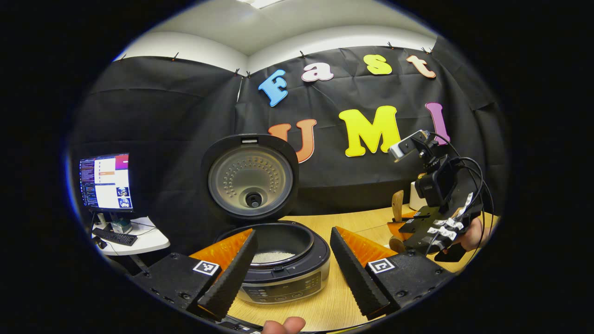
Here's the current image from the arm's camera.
How far is the spot at (261, 87) from where the picture was taken?
91.6 centimetres.
Camera-to-spot at (371, 156) range?
64.6 centimetres.
Does the spot at (364, 213) or the spot at (221, 106) sit farther from the camera?
The spot at (221, 106).
